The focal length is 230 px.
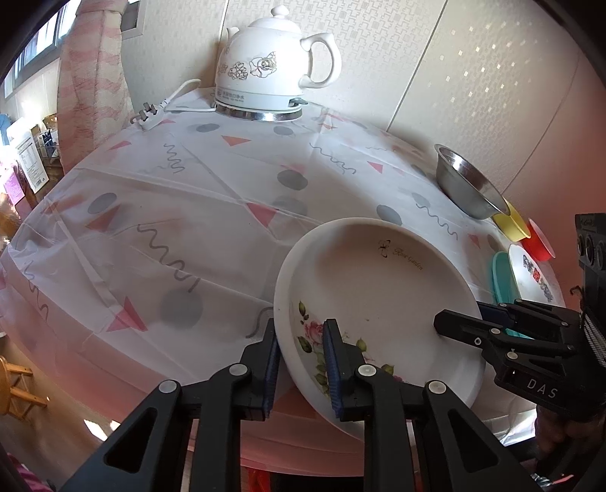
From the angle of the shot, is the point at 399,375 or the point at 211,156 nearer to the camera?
the point at 399,375

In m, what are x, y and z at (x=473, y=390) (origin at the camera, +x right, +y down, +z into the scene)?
(0.109, 0.080, 0.101)

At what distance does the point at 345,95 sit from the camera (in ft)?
1.224

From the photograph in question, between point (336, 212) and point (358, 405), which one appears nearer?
point (358, 405)

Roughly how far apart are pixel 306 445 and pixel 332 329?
65mm

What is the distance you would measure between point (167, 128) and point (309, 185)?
0.695 ft

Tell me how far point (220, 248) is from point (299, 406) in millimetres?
110

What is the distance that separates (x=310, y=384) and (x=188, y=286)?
90 mm

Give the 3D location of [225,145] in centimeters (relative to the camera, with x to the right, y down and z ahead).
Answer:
(-8.5, -13.3, 22.7)

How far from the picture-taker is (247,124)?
272mm

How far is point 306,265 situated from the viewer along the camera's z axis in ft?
0.454

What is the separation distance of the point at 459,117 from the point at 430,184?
0.245m

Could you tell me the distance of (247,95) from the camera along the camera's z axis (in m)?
0.258

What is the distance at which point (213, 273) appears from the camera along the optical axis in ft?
0.453

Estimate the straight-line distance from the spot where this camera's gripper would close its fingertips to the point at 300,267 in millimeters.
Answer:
33

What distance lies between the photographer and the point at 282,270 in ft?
0.410

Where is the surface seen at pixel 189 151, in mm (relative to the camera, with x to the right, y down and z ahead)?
(-119, -120, 207)

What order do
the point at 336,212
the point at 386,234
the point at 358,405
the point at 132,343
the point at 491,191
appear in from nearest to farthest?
the point at 358,405, the point at 132,343, the point at 386,234, the point at 336,212, the point at 491,191

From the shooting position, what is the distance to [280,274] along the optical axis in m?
0.123

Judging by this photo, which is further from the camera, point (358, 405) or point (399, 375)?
point (399, 375)

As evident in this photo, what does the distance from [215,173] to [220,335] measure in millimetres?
150

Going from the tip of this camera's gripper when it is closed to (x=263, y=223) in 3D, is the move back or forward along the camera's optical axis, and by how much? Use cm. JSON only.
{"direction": "forward", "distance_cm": 4.1}

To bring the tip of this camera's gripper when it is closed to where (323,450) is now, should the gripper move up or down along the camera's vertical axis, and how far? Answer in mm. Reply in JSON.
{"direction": "down", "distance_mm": 62}

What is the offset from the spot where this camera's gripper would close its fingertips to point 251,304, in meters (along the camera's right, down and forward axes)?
(-0.029, -0.011, 0.003)

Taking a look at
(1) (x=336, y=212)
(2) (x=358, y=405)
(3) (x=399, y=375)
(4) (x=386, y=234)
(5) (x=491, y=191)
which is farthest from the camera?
(5) (x=491, y=191)

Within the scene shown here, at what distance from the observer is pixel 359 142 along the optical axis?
32.3 cm

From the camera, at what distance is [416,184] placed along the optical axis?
0.957 ft
